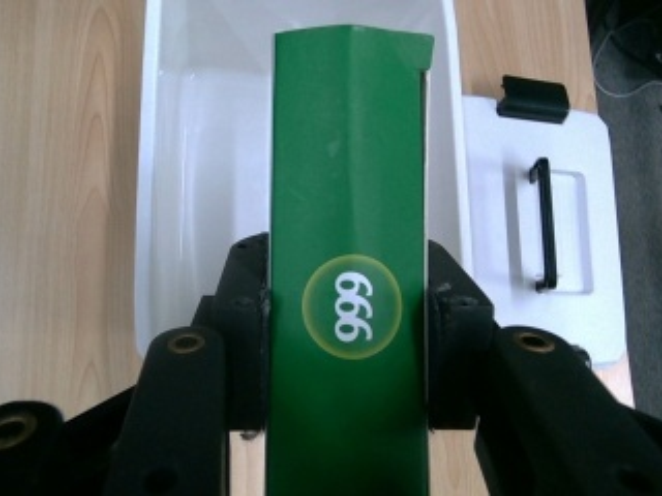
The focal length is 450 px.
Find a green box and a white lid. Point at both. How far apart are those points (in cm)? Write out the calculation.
Green box: pixel (348, 257), depth ≈ 8.2 cm
White lid: pixel (574, 257), depth ≈ 37.6 cm
Offset in the image plane ≈ 22.4 cm
Depth offset = 37.6 - 8.2 = 29.4 cm
Distance = √(offset in the image plane² + depth offset²) = √(22.4² + 29.4²) = 37.0 cm
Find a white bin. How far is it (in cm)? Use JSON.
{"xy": [201, 133], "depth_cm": 35.3}
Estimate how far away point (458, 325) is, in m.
0.076
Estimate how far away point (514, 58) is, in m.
0.427
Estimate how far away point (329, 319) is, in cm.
8.1
